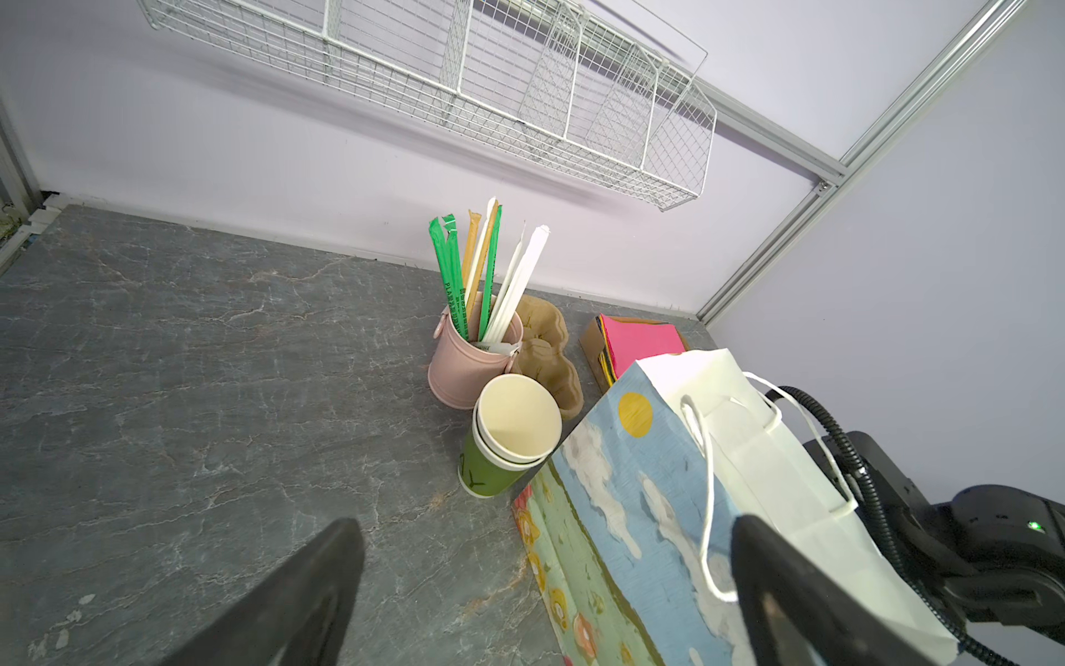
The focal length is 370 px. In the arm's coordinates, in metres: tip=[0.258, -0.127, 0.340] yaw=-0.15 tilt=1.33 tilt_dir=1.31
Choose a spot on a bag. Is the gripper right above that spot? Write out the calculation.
Bag: at (634, 579)
Where the gripper would land: below the image
Offset right in the image: about 0.162 m
Offset up in the image: about 0.057 m
Image right, in the arm's axes = (cos(yaw), sin(yaw)) = (cos(-0.15), sin(-0.15)) = (0.989, -0.149)
Image up, in the arm's axes = (-sin(yaw), cos(yaw)) = (0.149, 0.989)
Move = offset right * image right + offset up * image up = 0.162 * (0.989, -0.149) + 0.057 * (0.149, 0.989) = (0.169, 0.032) m
Target = tip + move = (0.258, -0.127) + (0.169, 0.032) = (0.427, -0.095) m
Length of the move = sqrt(0.169^2 + 0.032^2) = 0.172 m
Lined up (within 0.02 m)? 0.172 >= 0.02, so no
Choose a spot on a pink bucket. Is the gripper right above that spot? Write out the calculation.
Pink bucket: at (463, 366)
Where the gripper would land: below the image
Offset right in the image: about 0.018 m
Offset up in the image: about 0.267 m
Image right, in the arm's axes = (cos(yaw), sin(yaw)) = (cos(-0.15), sin(-0.15)) = (0.989, -0.149)
Image up, in the arm's axes = (-sin(yaw), cos(yaw)) = (0.149, 0.989)
Move = offset right * image right + offset up * image up = 0.018 * (0.989, -0.149) + 0.267 * (0.149, 0.989) = (0.058, 0.261) m
Target = tip + move = (0.258, -0.127) + (0.058, 0.261) = (0.316, 0.134) m
Length of the move = sqrt(0.058^2 + 0.261^2) = 0.267 m
Lined up (within 0.02 m)? 0.267 >= 0.02, so no
